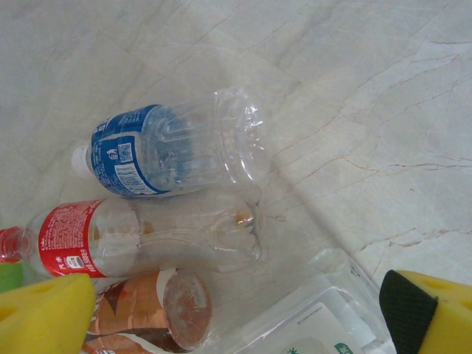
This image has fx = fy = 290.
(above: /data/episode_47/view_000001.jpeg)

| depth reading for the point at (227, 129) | 0.17m |
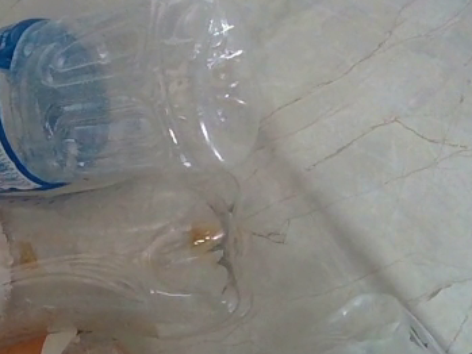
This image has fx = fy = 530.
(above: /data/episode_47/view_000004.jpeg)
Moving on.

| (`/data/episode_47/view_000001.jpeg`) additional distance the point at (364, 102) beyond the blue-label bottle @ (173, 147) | 0.03m |
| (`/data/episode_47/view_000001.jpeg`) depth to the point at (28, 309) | 0.07m |
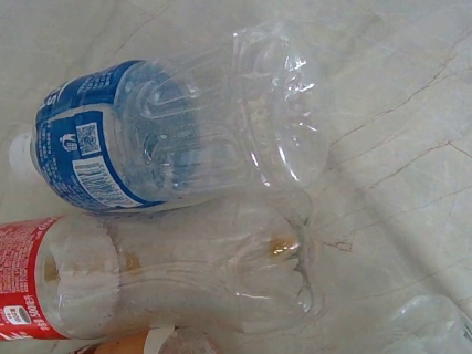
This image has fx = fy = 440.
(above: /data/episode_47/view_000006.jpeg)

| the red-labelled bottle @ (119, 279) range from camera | 0.19m |
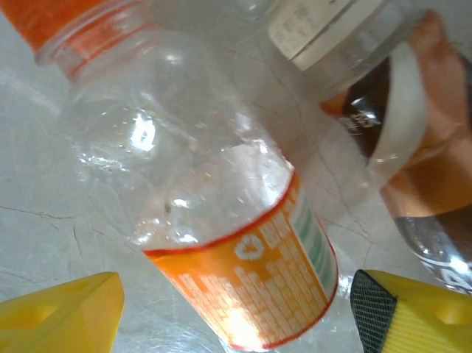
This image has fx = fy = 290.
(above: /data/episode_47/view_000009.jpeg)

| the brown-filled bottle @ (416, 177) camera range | 0.08m |
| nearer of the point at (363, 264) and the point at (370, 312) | The point at (370, 312) |
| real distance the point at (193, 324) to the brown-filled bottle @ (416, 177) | 0.13m |
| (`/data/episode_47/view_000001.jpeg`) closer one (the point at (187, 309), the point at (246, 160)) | The point at (246, 160) |
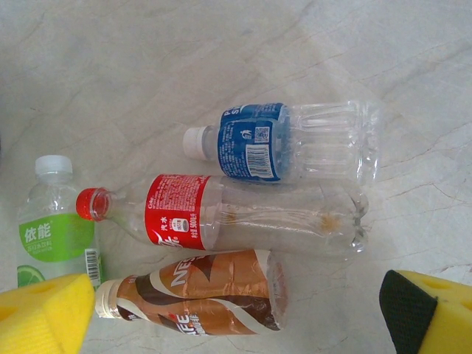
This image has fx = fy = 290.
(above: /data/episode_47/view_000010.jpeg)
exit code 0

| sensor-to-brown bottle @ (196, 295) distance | 0.21m |
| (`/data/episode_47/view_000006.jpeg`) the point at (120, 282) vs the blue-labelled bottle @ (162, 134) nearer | The blue-labelled bottle @ (162, 134) |
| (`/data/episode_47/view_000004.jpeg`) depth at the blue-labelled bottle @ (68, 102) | 0.17m |
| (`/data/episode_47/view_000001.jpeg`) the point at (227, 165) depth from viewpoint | 0.17m |
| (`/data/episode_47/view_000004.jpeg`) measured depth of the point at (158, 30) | 0.16m |
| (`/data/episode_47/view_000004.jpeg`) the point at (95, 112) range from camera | 0.16m |
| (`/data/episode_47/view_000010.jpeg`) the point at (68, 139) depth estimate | 0.33m |
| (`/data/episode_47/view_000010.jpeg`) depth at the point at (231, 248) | 0.23m |
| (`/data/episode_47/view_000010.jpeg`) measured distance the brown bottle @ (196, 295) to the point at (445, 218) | 0.21m |
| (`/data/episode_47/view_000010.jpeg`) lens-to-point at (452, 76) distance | 0.25m |
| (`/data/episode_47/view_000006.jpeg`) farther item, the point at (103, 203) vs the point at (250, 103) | The point at (103, 203) |
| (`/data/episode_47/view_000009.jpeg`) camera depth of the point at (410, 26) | 0.07m |
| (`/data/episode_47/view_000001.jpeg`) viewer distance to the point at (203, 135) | 0.17m |
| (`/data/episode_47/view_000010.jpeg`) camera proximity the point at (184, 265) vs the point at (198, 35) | The point at (184, 265) |
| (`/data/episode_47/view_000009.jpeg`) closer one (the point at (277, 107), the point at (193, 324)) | The point at (277, 107) |
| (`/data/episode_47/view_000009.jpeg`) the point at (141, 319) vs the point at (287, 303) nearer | The point at (287, 303) |
